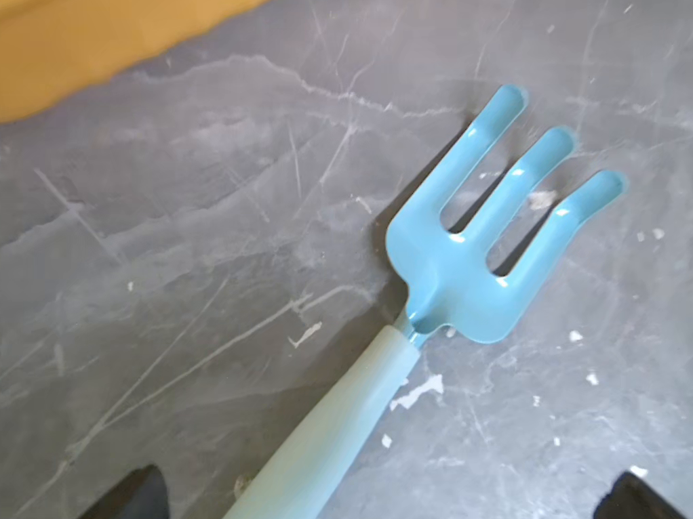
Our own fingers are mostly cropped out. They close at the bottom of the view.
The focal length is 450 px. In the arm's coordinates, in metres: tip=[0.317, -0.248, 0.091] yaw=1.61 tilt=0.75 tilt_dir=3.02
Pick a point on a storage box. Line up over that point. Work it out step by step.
Storage box: pixel (71, 28)
Spot straight below the gripper: (344, 443)
Offset right in the picture ≈ -0.095 m
Offset up in the picture ≈ 0.126 m
Picture right, in the arm's axes = (cos(yaw), sin(yaw)) = (cos(1.61), sin(1.61)) = (-0.039, 0.999)
Picture up, in the arm's axes = (-sin(yaw), cos(yaw)) = (-0.999, -0.039)
Move = offset right × picture right + offset up × picture up = -0.095 × (-0.039, 0.999) + 0.126 × (-0.999, -0.039) = (-0.122, -0.100) m
Goal = tip + move = (0.317, -0.248) + (-0.122, -0.100) = (0.195, -0.348) m
Length of the move = √((-0.122)² + (-0.100)²) = 0.158 m
Lined up already (within 0.02 m)? 0.158 ≥ 0.02, so no
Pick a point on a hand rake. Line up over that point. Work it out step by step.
Hand rake: pixel (423, 325)
Spot straight below the gripper: (344, 443)
Offset right in the picture ≈ 0.032 m
Offset up in the picture ≈ 0.041 m
Picture right, in the arm's axes = (cos(yaw), sin(yaw)) = (cos(1.61), sin(1.61)) = (-0.039, 0.999)
Picture up, in the arm's axes = (-sin(yaw), cos(yaw)) = (-0.999, -0.039)
Move = offset right × picture right + offset up × picture up = 0.032 × (-0.039, 0.999) + 0.041 × (-0.999, -0.039) = (-0.042, 0.030) m
Goal = tip + move = (0.317, -0.248) + (-0.042, 0.030) = (0.275, -0.218) m
Length of the move = √((-0.042)² + 0.030²) = 0.052 m
Lined up already (within 0.02 m)? 0.052 ≥ 0.02, so no
